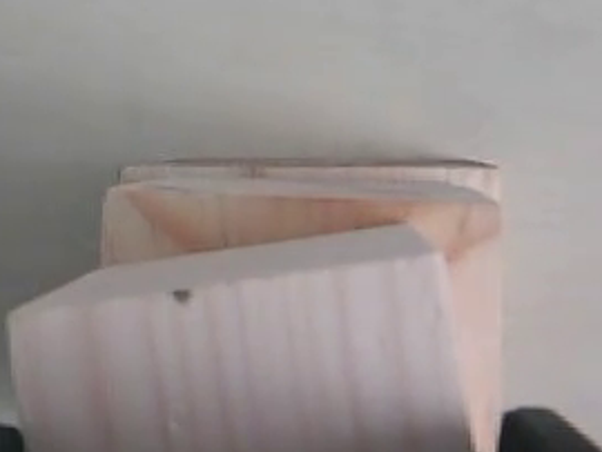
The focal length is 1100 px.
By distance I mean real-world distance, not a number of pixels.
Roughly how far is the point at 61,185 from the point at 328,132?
0.078m

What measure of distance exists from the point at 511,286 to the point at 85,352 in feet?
0.669

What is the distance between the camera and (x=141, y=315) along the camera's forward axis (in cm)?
11.7

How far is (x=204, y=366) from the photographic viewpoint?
11.7 cm

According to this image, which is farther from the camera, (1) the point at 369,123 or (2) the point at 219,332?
(1) the point at 369,123

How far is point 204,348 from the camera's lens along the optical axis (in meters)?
0.117

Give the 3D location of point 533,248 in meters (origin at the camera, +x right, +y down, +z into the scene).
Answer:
(0.063, 0.006, 0.303)

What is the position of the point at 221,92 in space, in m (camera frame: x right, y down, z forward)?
(-0.022, -0.038, 0.306)

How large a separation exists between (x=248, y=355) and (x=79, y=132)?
205mm

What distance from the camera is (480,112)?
11.83 inches

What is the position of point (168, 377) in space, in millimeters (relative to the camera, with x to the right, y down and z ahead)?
(-14, 16, 117)

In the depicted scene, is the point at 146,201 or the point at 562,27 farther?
the point at 562,27

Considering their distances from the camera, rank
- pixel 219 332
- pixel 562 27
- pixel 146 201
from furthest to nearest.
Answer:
1. pixel 562 27
2. pixel 146 201
3. pixel 219 332

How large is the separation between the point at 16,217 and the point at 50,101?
0.114 feet

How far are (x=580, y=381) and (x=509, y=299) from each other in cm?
2.9

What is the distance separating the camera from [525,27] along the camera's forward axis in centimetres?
29.8

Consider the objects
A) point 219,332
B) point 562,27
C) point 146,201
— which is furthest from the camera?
point 562,27

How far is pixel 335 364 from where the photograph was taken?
117 mm

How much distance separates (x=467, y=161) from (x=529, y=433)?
0.643ft

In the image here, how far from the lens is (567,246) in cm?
30.2

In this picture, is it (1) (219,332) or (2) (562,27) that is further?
(2) (562,27)

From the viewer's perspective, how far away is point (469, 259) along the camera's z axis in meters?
0.170

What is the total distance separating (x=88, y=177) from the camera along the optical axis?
310 mm
